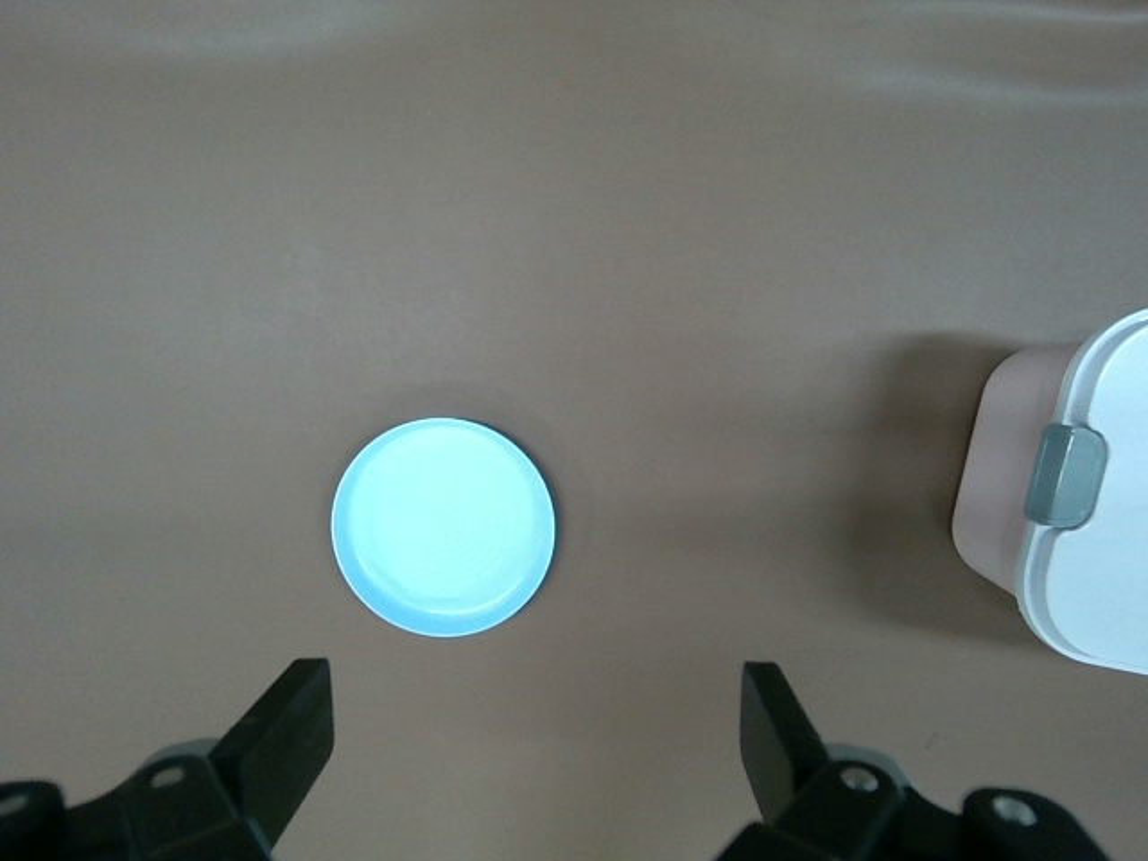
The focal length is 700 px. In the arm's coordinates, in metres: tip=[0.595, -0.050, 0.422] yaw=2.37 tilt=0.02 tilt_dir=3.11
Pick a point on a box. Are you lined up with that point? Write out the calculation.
Box: pixel (1086, 519)
Going straight down, the gripper lands at: (560, 475)
Offset right in the image ≈ 0.339 m
Offset up in the image ≈ -0.017 m
Image right, in the arm's axes = (cos(yaw), sin(yaw)) = (cos(2.37), sin(2.37)) = (-0.717, 0.697)
Image up, in the arm's axes = (-sin(yaw), cos(yaw)) = (-0.697, -0.717)
Move = offset right * image right + offset up * image up = 0.339 * (-0.717, 0.697) + (-0.017) * (-0.697, -0.717) = (-0.231, 0.248) m
Goal = tip + move = (0.595, -0.050) + (-0.231, 0.248) = (0.364, 0.198) m
Distance to move = sqrt((-0.231)^2 + 0.248^2) = 0.339 m
Lined up (within 0.02 m)? 0.339 >= 0.02, so no
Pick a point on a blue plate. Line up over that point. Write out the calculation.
Blue plate: pixel (445, 528)
Going straight down, the gripper lands at: (560, 475)
Offset right in the image ≈ -0.098 m
Offset up in the image ≈ -0.044 m
Image right, in the arm's axes = (cos(yaw), sin(yaw)) = (cos(2.37), sin(2.37)) = (-0.717, 0.697)
Image up, in the arm's axes = (-sin(yaw), cos(yaw)) = (-0.697, -0.717)
Move = offset right * image right + offset up * image up = -0.098 * (-0.717, 0.697) + (-0.044) * (-0.697, -0.717) = (0.101, -0.037) m
Goal = tip + move = (0.595, -0.050) + (0.101, -0.037) = (0.696, -0.087) m
Distance to move = sqrt(0.101^2 + (-0.037)^2) = 0.108 m
Lined up before the move (within 0.02 m)? 0.108 >= 0.02, so no
